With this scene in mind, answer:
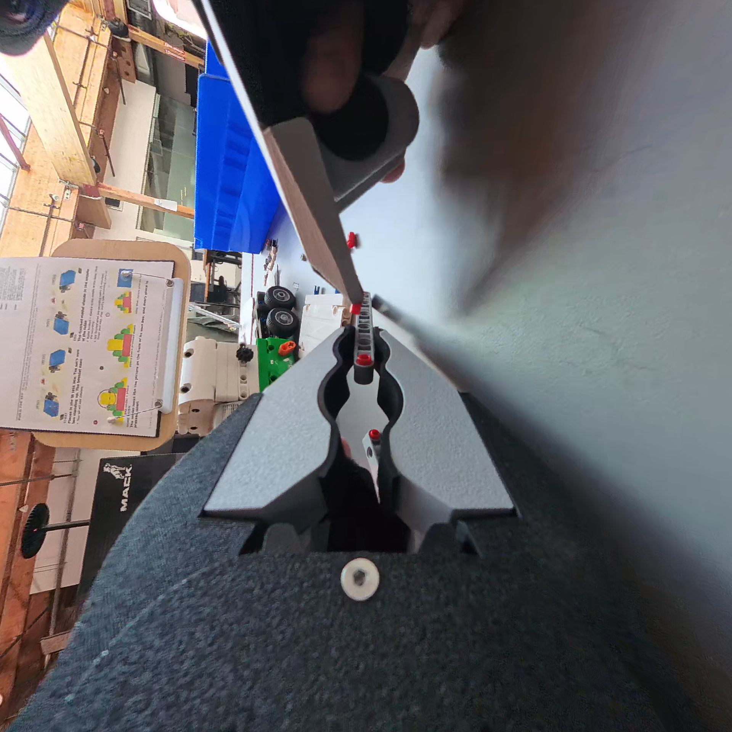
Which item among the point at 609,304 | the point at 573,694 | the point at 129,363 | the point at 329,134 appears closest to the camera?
the point at 573,694

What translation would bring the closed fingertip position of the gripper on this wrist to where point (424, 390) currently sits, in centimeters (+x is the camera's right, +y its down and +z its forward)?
(1.8, 2.2, -5.6)

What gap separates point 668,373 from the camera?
6.7 cm

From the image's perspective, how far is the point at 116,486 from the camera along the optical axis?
399 mm

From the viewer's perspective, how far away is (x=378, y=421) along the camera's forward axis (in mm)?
168

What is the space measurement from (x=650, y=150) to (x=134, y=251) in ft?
2.102

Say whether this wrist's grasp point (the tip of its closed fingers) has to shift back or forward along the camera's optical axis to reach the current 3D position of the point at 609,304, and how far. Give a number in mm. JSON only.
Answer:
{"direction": "back", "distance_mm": 76}

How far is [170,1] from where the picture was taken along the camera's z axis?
2.794 metres

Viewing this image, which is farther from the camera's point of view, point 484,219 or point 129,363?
point 129,363

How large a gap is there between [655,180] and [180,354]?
22.06 inches

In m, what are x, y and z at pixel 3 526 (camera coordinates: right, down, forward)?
(-5.309, 2.354, 4.500)

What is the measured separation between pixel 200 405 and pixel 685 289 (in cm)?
25.7

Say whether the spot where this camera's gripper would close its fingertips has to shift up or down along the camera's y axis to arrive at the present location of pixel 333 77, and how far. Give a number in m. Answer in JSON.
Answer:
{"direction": "up", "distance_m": 0.074}

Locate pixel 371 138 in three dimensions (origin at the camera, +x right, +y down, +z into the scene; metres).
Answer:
(0.002, -0.080, 0.109)

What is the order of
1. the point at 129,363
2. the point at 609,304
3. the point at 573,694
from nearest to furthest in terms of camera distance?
the point at 573,694, the point at 609,304, the point at 129,363

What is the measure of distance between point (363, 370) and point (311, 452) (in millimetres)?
45

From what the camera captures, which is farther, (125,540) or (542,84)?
(542,84)

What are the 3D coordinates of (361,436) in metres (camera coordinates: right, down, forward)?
(-0.003, 0.042, 0.183)

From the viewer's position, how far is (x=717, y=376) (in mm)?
60

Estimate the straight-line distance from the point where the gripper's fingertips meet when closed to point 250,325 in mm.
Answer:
467

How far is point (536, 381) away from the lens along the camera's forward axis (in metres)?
0.092

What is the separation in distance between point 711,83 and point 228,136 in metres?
0.390

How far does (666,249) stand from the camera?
68 mm

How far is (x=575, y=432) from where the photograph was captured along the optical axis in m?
0.082

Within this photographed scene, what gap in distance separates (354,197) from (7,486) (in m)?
7.282

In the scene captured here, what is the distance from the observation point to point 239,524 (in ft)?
0.202
